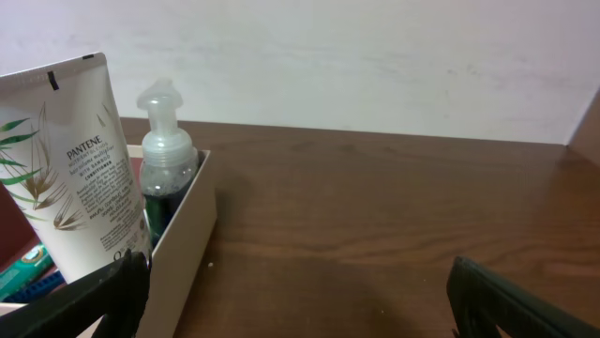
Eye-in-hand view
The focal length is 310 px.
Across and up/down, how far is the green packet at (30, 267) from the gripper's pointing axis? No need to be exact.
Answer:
Go 25 centimeters left and 13 centimeters down.
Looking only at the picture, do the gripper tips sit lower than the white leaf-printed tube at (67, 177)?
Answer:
Yes.
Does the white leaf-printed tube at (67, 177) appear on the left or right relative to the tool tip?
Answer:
The white leaf-printed tube at (67, 177)? left.
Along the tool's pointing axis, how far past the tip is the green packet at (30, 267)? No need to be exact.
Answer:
I'd say 14 centimeters.
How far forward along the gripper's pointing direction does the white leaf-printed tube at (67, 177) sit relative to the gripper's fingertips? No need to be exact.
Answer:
I'd say 6 centimeters.
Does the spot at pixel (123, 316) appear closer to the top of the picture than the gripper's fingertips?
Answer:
No.
